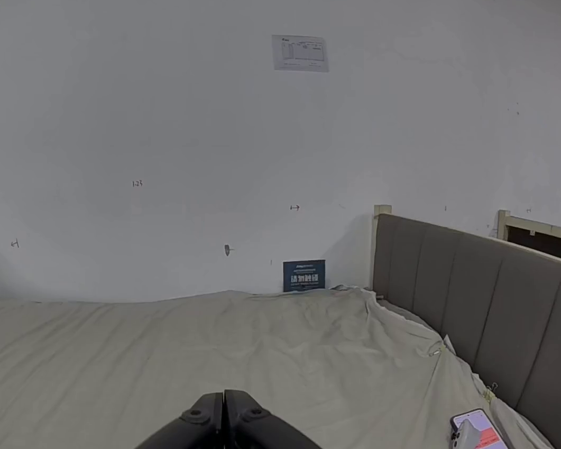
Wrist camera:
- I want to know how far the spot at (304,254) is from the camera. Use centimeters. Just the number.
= 121
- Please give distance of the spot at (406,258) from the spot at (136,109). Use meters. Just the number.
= 1.11
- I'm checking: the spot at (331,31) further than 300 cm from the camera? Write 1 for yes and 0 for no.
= 0
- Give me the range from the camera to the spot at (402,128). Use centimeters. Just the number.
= 123
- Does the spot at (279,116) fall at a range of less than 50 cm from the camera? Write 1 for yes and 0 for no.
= 0
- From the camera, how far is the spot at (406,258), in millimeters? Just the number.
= 916
